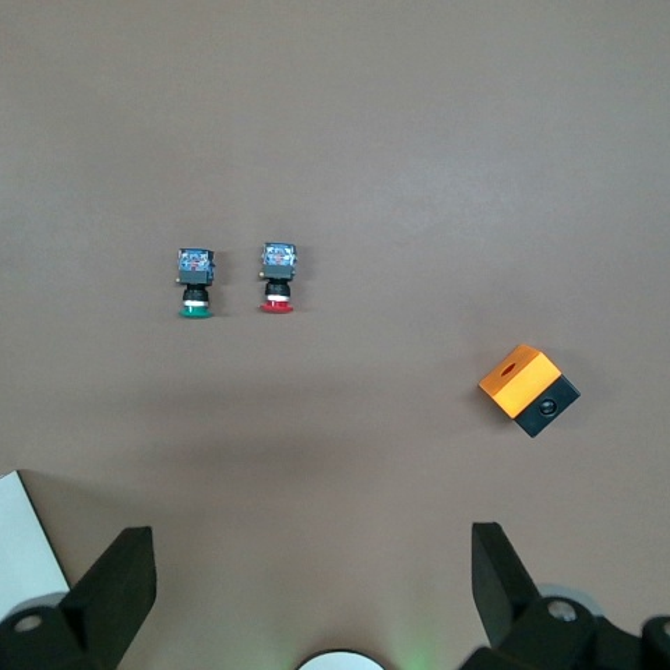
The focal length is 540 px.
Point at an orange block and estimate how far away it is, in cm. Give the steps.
Pixel: (521, 377)
Edges: (495, 402), (544, 356)
Size in the image = √((544 − 495)² + (402 − 356)²) = 67 px
True size ≈ 7.2 cm
Distance = focal length × true size ÷ size in the image = 540 × 7.2 ÷ 67 = 58.0 cm
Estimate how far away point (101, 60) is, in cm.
62.1
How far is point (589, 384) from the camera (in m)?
0.651
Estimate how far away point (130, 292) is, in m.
0.653
